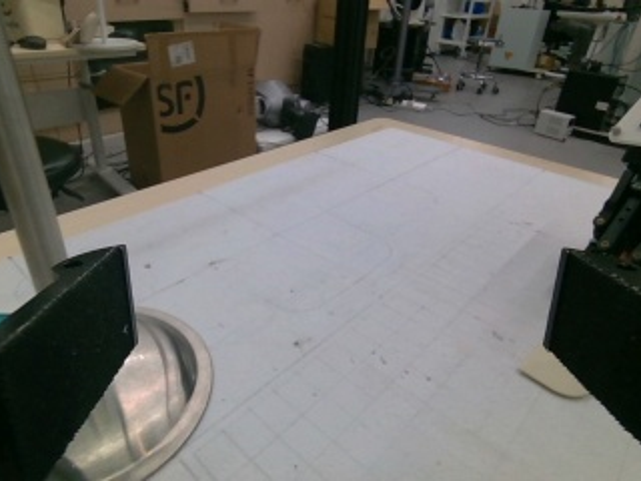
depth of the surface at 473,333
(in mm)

That's 323 mm.

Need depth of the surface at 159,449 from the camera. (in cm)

Depth: 22.0 cm.

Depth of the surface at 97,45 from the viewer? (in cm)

Roughly 136.6 cm.

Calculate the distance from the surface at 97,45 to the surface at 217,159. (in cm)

About 64.5 cm, straight-line.

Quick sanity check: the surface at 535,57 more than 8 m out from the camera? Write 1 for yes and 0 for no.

0

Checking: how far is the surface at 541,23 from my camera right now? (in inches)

Maybe 153.7 in.

